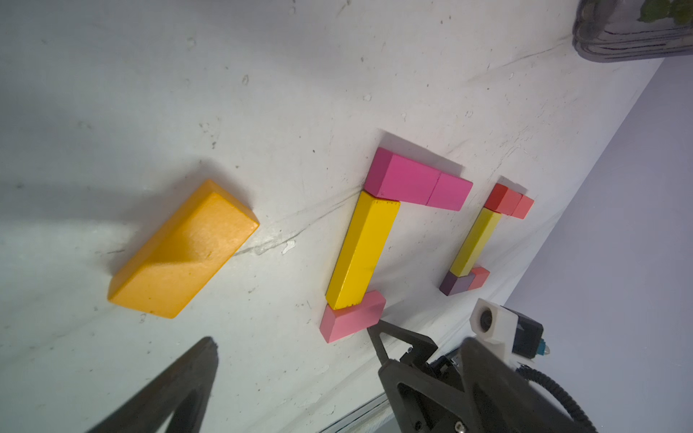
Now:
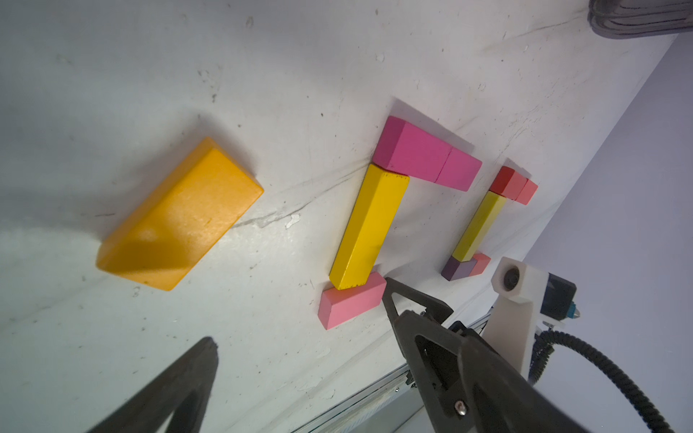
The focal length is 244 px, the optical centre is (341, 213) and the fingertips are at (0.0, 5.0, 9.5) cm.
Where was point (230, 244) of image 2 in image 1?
[229, 271]
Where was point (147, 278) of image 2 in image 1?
[153, 308]
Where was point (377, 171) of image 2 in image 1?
[368, 199]
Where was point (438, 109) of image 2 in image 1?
[426, 137]
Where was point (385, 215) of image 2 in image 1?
[377, 239]
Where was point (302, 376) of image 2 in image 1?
[302, 393]
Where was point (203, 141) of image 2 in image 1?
[204, 183]
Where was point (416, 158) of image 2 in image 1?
[405, 185]
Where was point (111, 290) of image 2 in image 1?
[119, 318]
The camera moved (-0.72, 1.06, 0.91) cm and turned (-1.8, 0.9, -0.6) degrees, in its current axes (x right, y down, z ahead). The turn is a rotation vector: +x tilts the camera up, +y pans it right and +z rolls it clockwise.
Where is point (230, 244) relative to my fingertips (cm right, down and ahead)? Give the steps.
Same point in image 1: (229, 271)
Lens distortion: small
Without the rotation = (229, 271) rotated by (1.8, -0.9, 0.6) degrees = (225, 262)
Shift in y = 262 - 244 = 18 px
Pixels from centre = 262 - 213 = 49 px
Depth = (focal length * move down - pixels from centre * move ahead) / shift = (244 * 1.06 - 49 * 0.91) / 18 = (258.64 - 44.59) / 18 = 214.05 / 18 = 11.9 cm
Right of the camera = (x - centre x) * depth / focal length = (230 - 341) * 11.9 / 244 = -5.4 cm
Down from the camera = (y - centre y) * depth / focal length = (244 - 213) * 11.9 / 244 = 1.5 cm
Offset = (right, down, depth) - fingertips = (-5.4, 1.5, 11.9) - (0.0, 5.0, 9.5) = (-5.4, -3.5, 2.4) cm
Between the fingers? no
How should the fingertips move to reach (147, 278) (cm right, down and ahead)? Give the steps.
Same point in image 1: (153, 308)
Lens distortion: small, but non-square pixels can throw off triangulation
Estimated depth ≈ 9.9 cm
Right of the camera ≈ -7.9 cm
Down from the camera ≈ 2.5 cm
Offset = (right, down, depth) - fingertips = (-7.9, 2.5, 9.9) - (0.0, 5.0, 9.5) = (-7.9, -2.5, 0.4) cm
Between the fingers? no
